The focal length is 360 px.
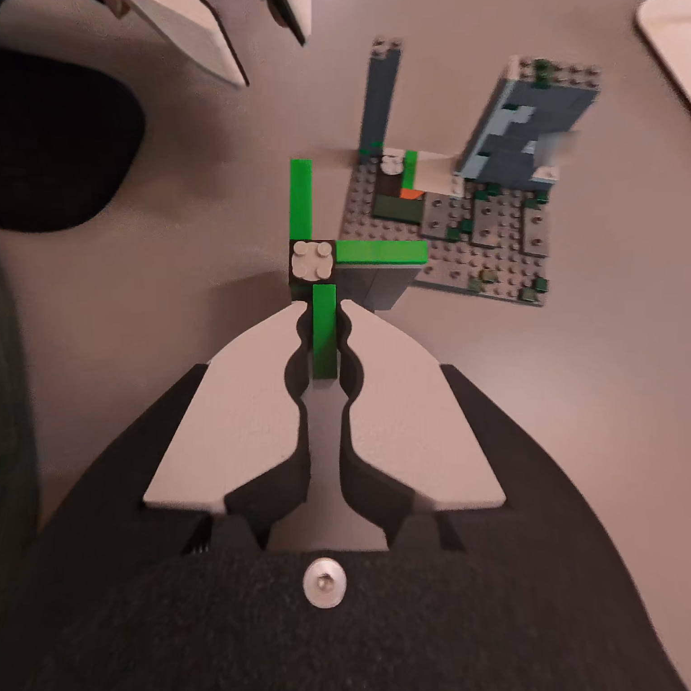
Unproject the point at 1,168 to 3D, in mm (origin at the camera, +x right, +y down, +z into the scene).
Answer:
(-213, -110, 207)

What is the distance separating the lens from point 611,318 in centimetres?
22.8

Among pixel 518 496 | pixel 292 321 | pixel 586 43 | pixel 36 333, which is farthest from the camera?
pixel 586 43

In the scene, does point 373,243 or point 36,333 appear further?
point 36,333

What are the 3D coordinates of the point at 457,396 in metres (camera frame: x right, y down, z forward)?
(0.026, 0.012, 0.088)

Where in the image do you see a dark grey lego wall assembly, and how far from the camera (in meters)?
[379, 276], 0.141 meters

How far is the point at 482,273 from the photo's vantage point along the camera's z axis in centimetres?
22.5

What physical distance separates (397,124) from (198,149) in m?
0.14

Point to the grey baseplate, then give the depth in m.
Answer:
[365, 219], 0.230 m

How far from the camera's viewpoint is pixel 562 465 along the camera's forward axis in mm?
204

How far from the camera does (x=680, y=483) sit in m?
0.20

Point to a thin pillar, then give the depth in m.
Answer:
(381,97), 0.198 m

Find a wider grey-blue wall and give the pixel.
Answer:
(533, 121)

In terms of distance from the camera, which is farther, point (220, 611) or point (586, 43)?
point (586, 43)

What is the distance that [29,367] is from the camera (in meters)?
0.20

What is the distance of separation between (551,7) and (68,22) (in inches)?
15.47

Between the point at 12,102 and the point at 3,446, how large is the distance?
0.22 m

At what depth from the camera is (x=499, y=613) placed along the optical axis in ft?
0.16

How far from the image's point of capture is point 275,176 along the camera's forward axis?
0.24 meters

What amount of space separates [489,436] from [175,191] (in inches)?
9.58

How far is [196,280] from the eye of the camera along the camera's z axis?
8.53 inches
